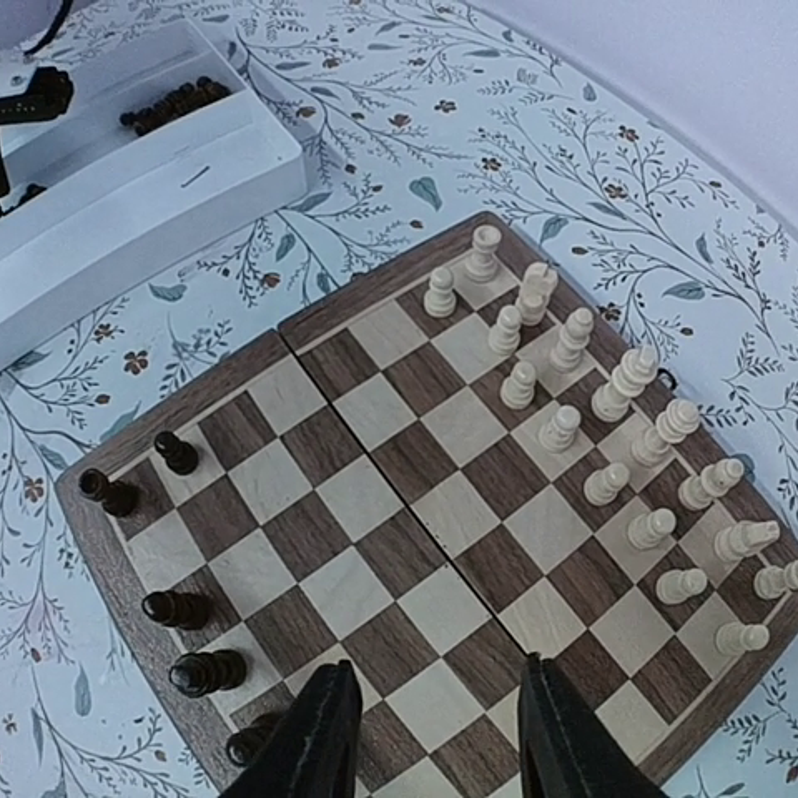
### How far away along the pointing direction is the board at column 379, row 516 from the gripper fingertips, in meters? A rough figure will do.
Something like 0.13 m.

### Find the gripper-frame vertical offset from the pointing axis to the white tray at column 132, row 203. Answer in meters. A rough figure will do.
Move the gripper 0.06 m up.

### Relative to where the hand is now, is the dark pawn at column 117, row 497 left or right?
Should be left.

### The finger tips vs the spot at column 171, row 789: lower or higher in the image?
In the image, the finger tips appear higher than the spot at column 171, row 789.

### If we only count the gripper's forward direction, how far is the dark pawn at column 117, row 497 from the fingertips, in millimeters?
123 mm.

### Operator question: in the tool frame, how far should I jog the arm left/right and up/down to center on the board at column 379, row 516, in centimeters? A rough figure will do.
You'd move 2 cm left and 6 cm down.

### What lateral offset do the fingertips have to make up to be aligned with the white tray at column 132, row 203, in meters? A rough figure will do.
Close to 0.21 m left.

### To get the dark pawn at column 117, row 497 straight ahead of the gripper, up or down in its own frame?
Move the gripper down.

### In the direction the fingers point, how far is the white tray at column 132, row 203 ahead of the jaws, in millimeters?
About 312 mm.

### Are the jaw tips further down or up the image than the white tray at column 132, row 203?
In the image, the jaw tips appear further down.

